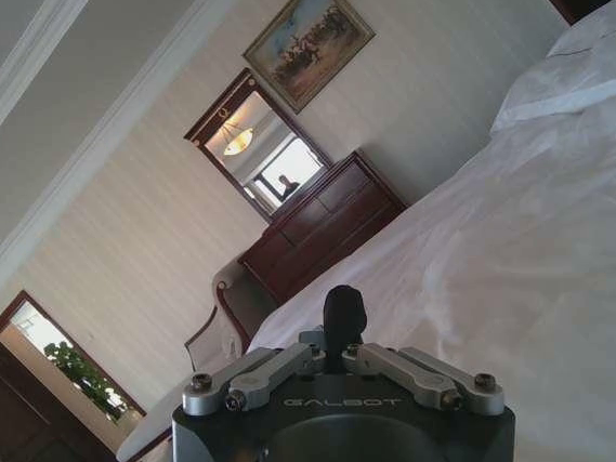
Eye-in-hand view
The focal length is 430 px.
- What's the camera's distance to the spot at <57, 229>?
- 12.7ft
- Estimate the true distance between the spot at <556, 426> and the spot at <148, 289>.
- 12.9ft
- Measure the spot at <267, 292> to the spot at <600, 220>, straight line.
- 10.2ft
